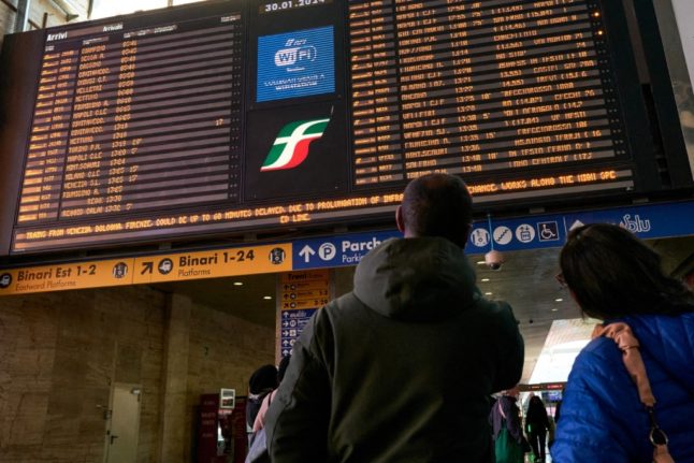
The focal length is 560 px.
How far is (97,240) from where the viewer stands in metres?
5.99

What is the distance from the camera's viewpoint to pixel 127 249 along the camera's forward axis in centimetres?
629

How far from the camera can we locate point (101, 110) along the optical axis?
6.43 m

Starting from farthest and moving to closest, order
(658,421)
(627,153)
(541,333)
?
(541,333), (627,153), (658,421)

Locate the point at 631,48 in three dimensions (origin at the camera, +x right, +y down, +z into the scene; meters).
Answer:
(2.74, -1.76, 5.38)

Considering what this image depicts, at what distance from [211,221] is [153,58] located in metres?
2.26

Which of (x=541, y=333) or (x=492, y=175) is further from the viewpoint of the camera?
(x=541, y=333)

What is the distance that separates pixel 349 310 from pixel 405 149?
4.30m

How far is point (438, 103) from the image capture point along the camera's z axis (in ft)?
18.2

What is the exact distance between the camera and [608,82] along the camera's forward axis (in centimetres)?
529

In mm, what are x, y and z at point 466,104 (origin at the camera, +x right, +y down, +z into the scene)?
(1176, -1245, 5488)

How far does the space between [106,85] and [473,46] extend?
4189 mm

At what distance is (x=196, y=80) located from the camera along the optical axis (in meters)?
6.34

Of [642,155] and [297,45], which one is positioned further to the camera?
[297,45]

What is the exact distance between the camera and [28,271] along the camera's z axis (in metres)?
6.51

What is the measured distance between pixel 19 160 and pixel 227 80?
8.71 ft

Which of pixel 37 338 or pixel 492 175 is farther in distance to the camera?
pixel 37 338

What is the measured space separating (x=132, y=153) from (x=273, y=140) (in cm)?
160

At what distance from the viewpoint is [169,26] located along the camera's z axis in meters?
6.65

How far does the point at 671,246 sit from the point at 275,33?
560cm

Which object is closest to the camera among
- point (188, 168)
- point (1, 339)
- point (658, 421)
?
point (658, 421)

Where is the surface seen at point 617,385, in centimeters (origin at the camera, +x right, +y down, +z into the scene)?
(57, 32, 118)

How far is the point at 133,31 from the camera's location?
674 cm
